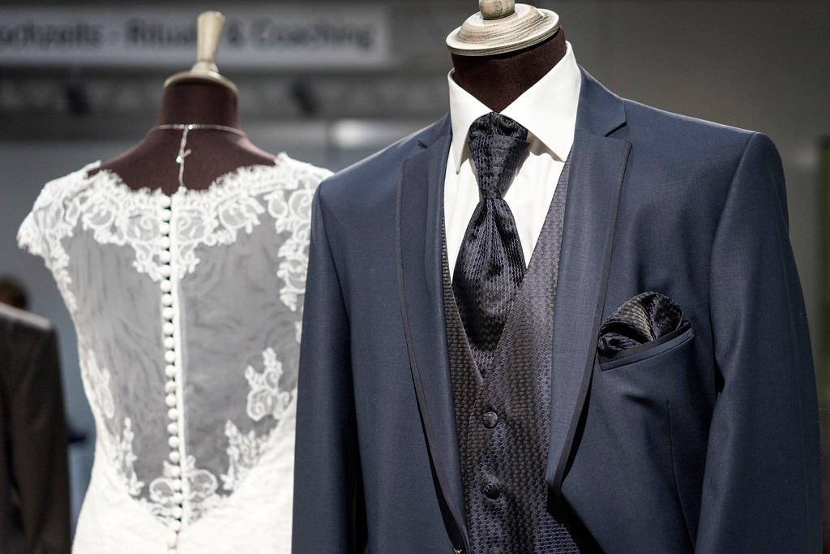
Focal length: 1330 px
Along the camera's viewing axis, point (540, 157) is 1.48 m out.
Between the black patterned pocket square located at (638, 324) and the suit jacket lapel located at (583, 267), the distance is 0.09 m.
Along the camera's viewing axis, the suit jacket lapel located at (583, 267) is 1.36 m out.
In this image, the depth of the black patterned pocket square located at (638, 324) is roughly 1.33 m.
